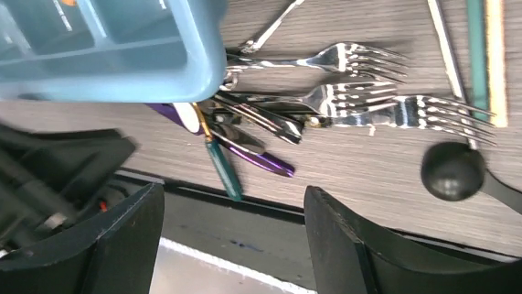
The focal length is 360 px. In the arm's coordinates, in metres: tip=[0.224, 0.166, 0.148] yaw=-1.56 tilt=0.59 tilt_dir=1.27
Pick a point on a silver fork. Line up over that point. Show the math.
Silver fork: pixel (352, 59)
Spot straight below the gripper: (343, 64)
Gap right in the picture ≈ 0.005 m
Gap up in the picture ≈ 0.005 m
Picture right, in the arm's axes = (cos(yaw), sin(yaw)) = (cos(-1.56), sin(-1.56)) = (0.011, -1.000)
Picture up, in the arm's axes = (-sin(yaw), cos(yaw)) = (1.000, 0.011)
Move = gap right × picture right + gap up × picture up = 0.005 × (0.011, -1.000) + 0.005 × (1.000, 0.011) = (0.005, -0.005) m
New position = tip + move = (0.224, 0.166) + (0.005, -0.005) = (0.229, 0.161) m
Distance to move = √(0.005² + (-0.005)²) = 0.007 m
Already lined up (within 0.02 m)? 0.007 < 0.02, so yes
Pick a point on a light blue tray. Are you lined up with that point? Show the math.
Light blue tray: pixel (139, 40)
Spot straight below the gripper: (343, 64)
Gap right in the picture ≈ -0.128 m
Gap up in the picture ≈ 0.004 m
Picture right, in the arm's axes = (cos(yaw), sin(yaw)) = (cos(-1.56), sin(-1.56)) = (0.011, -1.000)
Picture up, in the arm's axes = (-sin(yaw), cos(yaw)) = (1.000, 0.011)
Move = gap right × picture right + gap up × picture up = -0.128 × (0.011, -1.000) + 0.004 × (1.000, 0.011) = (0.003, 0.128) m
New position = tip + move = (0.224, 0.166) + (0.003, 0.128) = (0.227, 0.294) m
Distance to move = √(0.003² + 0.128²) = 0.128 m
Lined up (within 0.02 m)? 0.128 ≥ 0.02, so no
